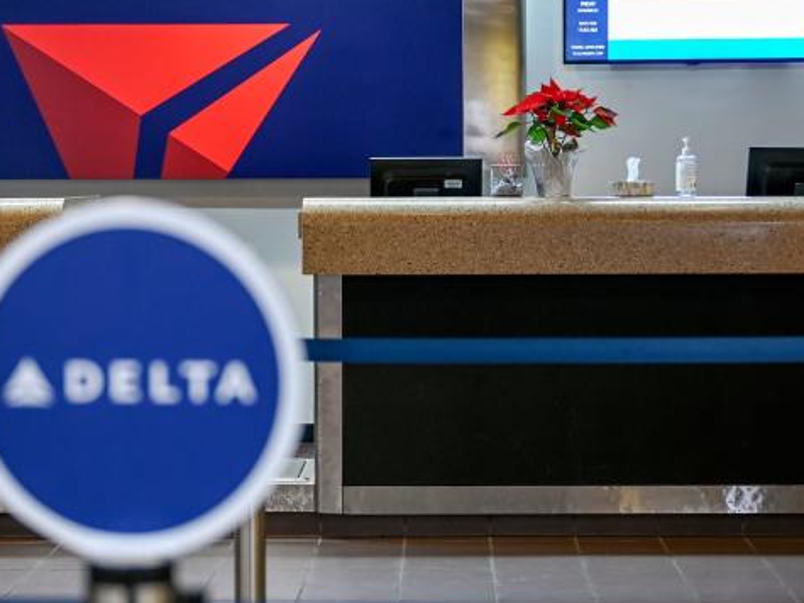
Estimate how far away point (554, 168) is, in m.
5.594
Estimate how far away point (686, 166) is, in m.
7.047
